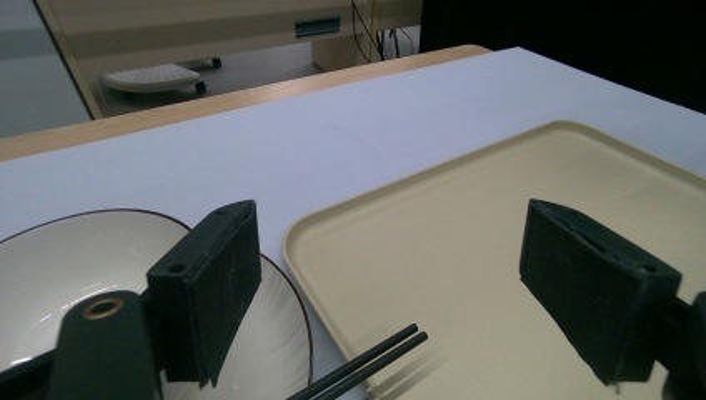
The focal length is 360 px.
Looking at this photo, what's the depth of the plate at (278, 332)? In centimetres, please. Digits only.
20.4
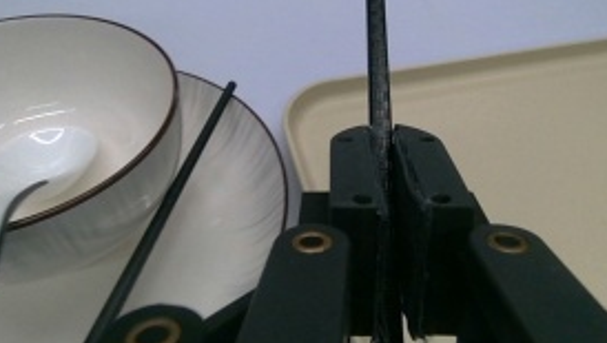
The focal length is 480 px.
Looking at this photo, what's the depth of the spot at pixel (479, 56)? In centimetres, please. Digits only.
29.5
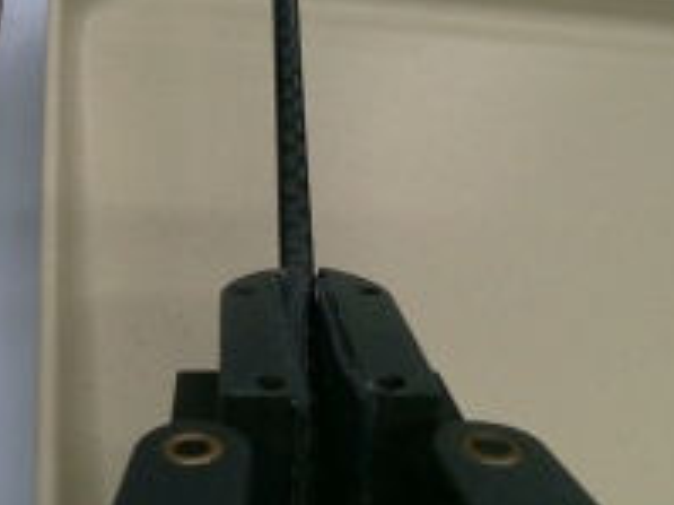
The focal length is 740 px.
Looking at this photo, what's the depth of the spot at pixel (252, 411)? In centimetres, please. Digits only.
7.5
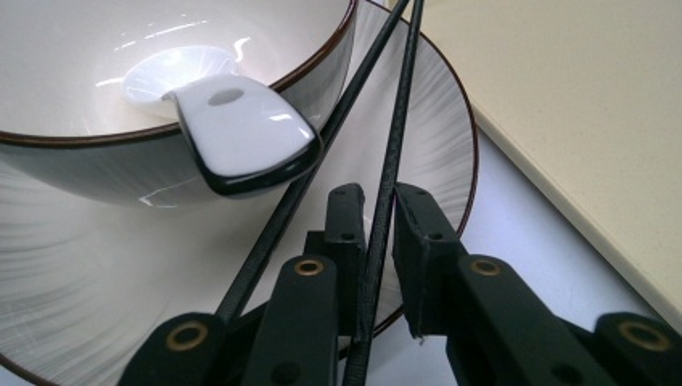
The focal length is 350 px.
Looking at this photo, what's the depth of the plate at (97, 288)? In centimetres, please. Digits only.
11.7
